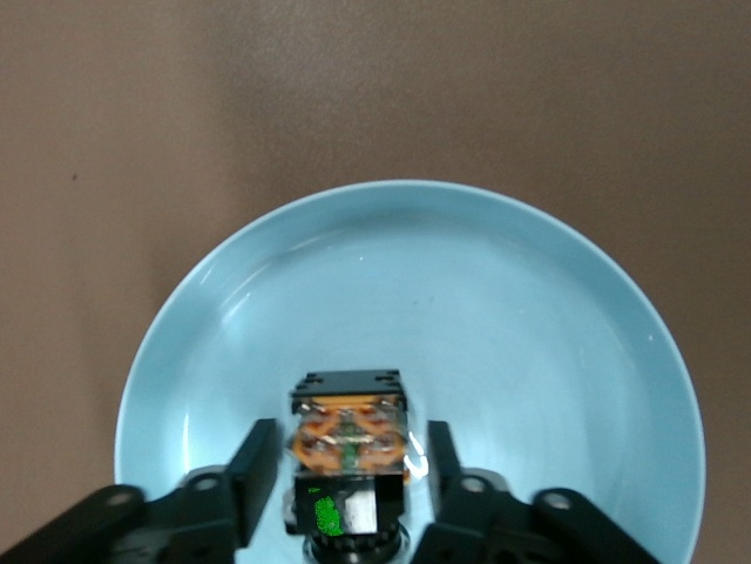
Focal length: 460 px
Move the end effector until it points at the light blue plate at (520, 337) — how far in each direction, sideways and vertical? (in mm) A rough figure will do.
Right 58 mm / up 46 mm.
